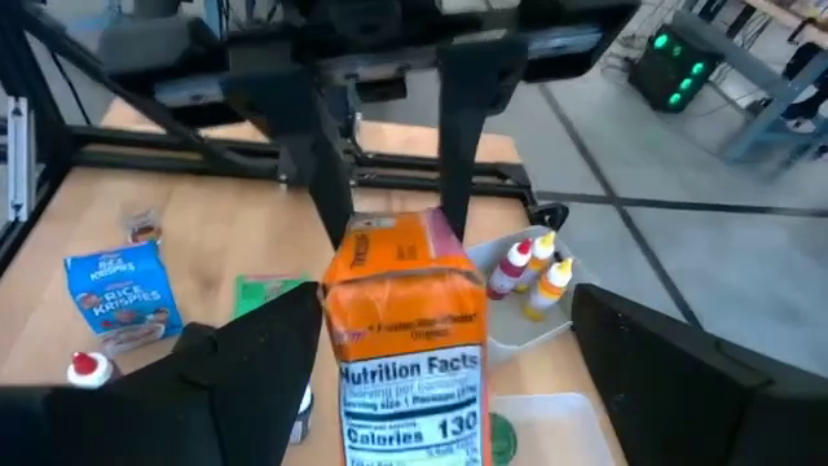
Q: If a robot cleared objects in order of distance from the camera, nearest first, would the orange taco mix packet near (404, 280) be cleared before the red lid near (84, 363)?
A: Yes.
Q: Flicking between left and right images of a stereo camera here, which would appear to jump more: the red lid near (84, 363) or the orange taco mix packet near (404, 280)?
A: The orange taco mix packet.
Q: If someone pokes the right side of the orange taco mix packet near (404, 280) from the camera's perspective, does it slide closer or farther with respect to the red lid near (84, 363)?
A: Closer.
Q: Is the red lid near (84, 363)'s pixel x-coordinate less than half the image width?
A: Yes.
